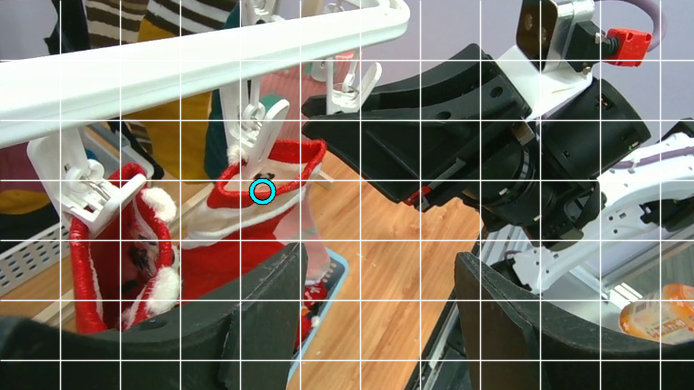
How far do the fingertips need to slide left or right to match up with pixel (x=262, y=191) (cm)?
6.1 left
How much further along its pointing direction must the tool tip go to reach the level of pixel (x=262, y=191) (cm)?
5.1
